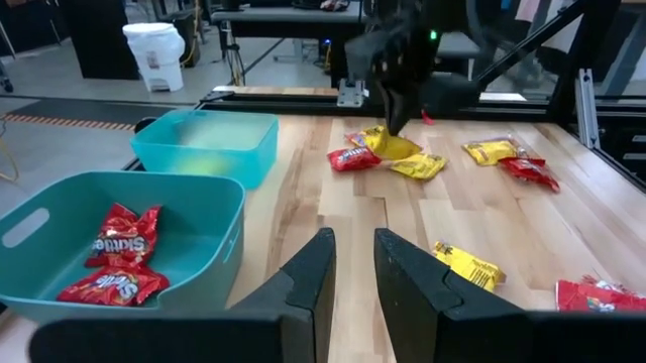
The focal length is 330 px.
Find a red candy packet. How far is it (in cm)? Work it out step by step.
Position in the image: (126, 240)
Endpoints: (98, 235), (157, 238)
Size in the image = sqrt((157 - 98)^2 + (238 - 235)^2) = 59 px
Physical size: about 5.8 cm
Depth = focal length * physical size / size in the image = 330 * 5.8 / 59 = 32.4 cm
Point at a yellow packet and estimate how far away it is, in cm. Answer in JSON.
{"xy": [476, 270], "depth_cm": 30.9}
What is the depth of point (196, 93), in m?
3.392
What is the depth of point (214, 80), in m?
3.723
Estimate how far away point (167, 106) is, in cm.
310.8
